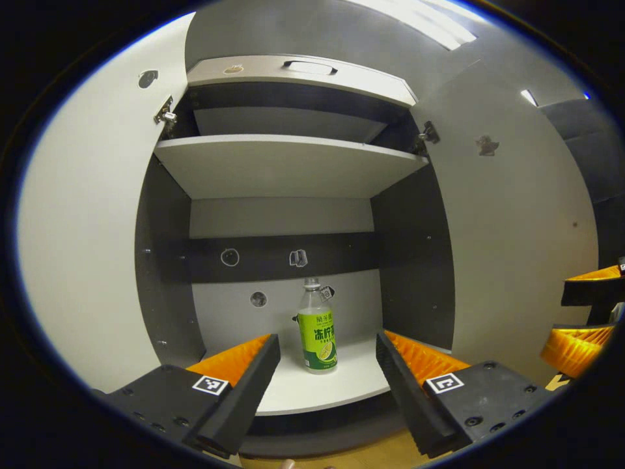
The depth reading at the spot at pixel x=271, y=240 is 49.7 cm.
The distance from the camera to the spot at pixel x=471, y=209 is 25.8 cm.
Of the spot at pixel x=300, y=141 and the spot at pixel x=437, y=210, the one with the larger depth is the spot at pixel x=437, y=210.
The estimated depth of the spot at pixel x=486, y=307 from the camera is 22.1 cm.
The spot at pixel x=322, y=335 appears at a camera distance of 31.1 cm.
